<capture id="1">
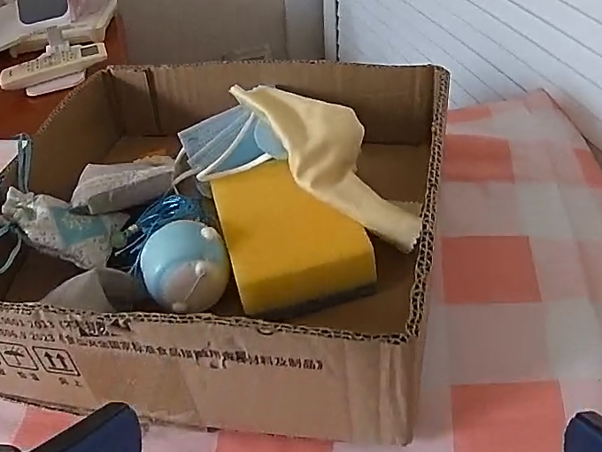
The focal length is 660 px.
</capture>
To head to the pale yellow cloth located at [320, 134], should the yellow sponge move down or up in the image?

Up.

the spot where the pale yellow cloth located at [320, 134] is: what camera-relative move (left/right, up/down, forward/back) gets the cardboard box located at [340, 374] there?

0.5 in to the left; 4.4 in up; 3.3 in forward.

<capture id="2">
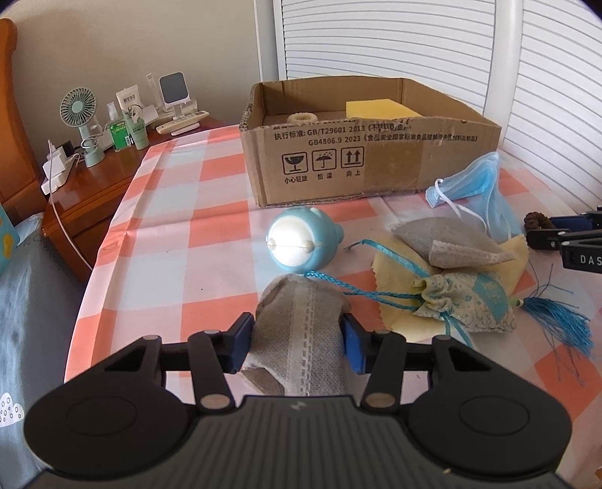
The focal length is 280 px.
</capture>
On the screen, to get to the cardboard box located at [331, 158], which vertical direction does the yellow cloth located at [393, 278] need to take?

Up.

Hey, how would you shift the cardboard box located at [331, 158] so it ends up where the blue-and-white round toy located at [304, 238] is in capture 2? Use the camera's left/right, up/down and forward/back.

0.9 in to the left; 2.7 in down; 2.1 in back.

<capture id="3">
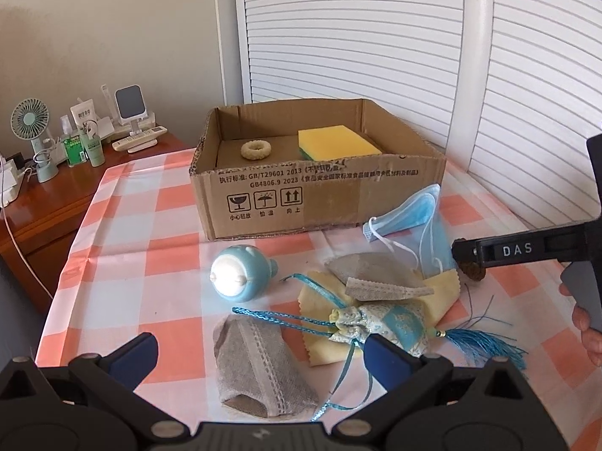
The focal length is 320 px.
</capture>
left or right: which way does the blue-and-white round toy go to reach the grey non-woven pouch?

Right.

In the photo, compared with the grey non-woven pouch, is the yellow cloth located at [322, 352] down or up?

Down.

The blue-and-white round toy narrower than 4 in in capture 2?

Yes.

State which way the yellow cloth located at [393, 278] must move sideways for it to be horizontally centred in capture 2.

Left.

